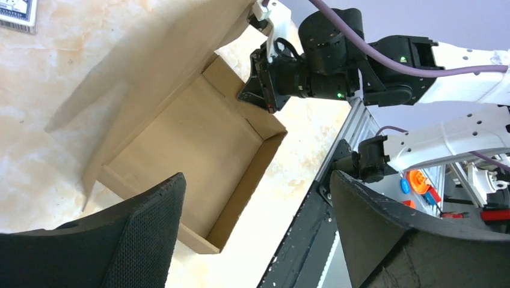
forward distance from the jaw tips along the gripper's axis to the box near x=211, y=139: 21.8 cm
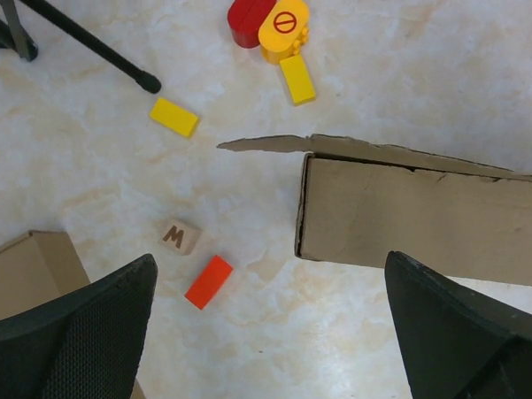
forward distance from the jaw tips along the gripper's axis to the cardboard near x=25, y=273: 10.6 cm
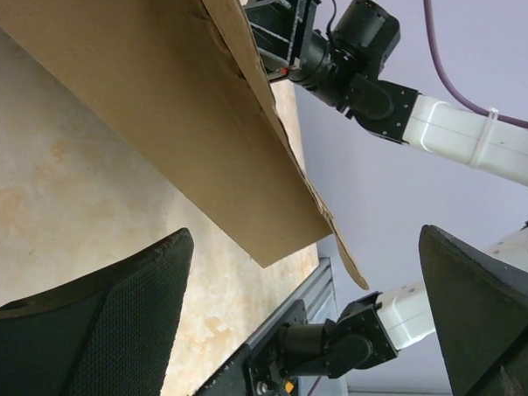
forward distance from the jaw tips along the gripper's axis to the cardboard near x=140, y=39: 6.8 cm
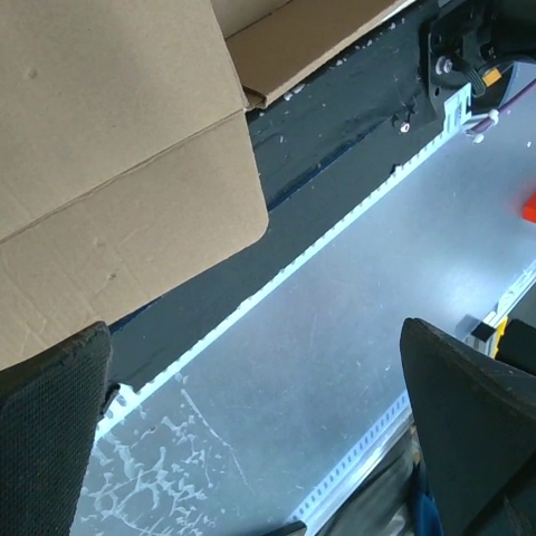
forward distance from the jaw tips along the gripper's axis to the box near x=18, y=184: 6.2 cm
